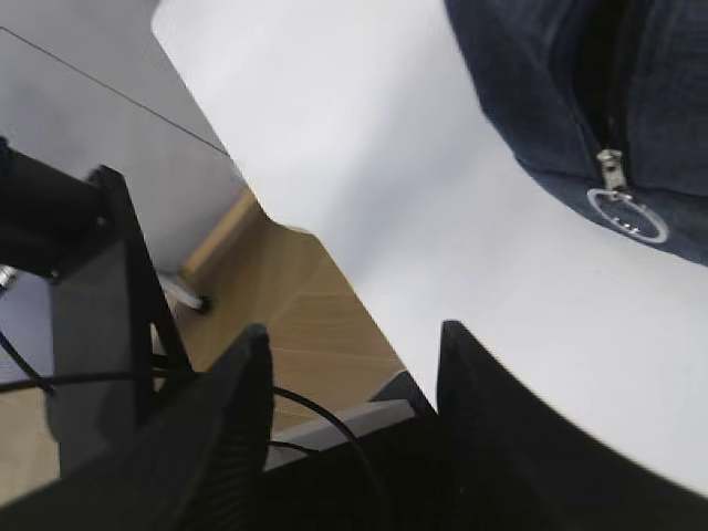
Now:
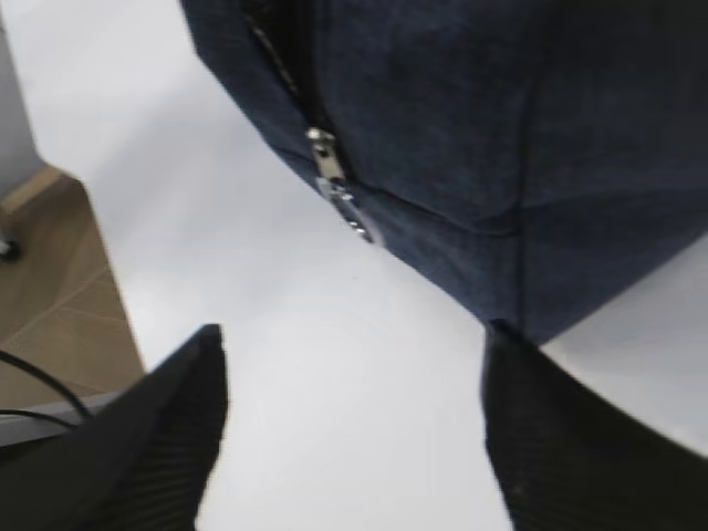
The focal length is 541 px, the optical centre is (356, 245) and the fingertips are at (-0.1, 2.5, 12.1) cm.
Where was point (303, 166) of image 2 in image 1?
[572, 182]
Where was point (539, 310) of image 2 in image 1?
out of view
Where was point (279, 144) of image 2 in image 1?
[547, 168]
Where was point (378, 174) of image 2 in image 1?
[663, 176]
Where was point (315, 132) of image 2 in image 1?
[606, 152]
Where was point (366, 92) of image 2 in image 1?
[689, 115]
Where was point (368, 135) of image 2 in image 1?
[675, 147]
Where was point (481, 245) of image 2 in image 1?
out of view
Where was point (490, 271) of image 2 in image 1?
out of view
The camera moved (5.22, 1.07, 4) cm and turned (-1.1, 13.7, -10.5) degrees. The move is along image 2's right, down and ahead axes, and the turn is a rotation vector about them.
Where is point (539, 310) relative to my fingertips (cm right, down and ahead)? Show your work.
Match in image 1: out of view, so can't triangulate
Estimated depth: about 19.8 cm
Right of the camera = (x - centre x) * depth / focal length = (539 - 356) * 19.8 / 541 = 6.7 cm
Down from the camera = (y - centre y) * depth / focal length = (310 - 245) * 19.8 / 541 = 2.4 cm
From the fingertips = (right, down, depth) - fingertips = (6.7, 2.4, 19.8) - (-0.1, 2.5, 12.1) = (6.8, -0.1, 7.7) cm
Would the fingertips close on that exact spot? no
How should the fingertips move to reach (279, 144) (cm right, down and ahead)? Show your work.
Match in image 1: (547, 168)
Lens distortion: small
Without the rotation = (547, 168) rotated by (1.1, -13.7, 10.5) degrees = (422, 185)
Parallax in x = 422 - 279 = 143 px
Pixels from centre = 422 - 356 = 66 px
Depth = (focal length * move right - pixels from centre * move ahead) / parallax = (541 * 5.22 - 66 * 4) / 143 = (2824.02 - 264) / 143 = 2560.02 / 143 = 17.9 cm
Right of the camera = (x - centre x) * depth / focal length = (279 - 356) * 17.9 / 541 = -2.5 cm
Down from the camera = (y - centre y) * depth / focal length = (144 - 245) * 17.9 / 541 = -3.3 cm
From the fingertips = (right, down, depth) - fingertips = (-2.5, -3.3, 17.9) - (-0.1, 2.5, 12.1) = (-2.4, -5.8, 5.8) cm
Would the fingertips close on that exact spot? no
